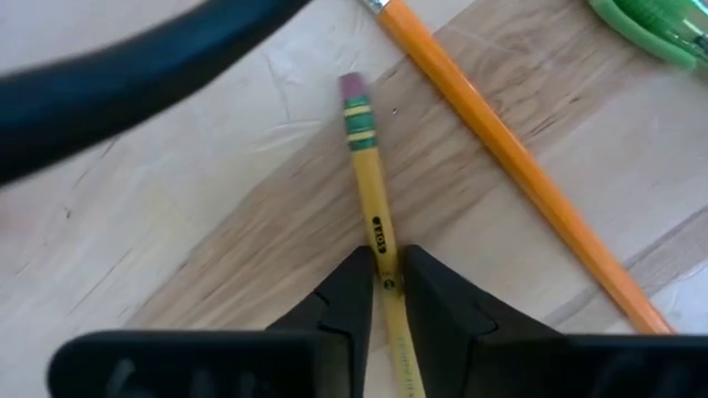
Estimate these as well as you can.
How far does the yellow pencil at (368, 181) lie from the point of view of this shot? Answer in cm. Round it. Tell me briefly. Somewhere near 10 cm.
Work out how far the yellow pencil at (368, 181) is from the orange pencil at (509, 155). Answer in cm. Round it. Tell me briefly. About 4 cm, straight-line.
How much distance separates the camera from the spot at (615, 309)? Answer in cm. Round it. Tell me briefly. It's roughly 11 cm from the lens.
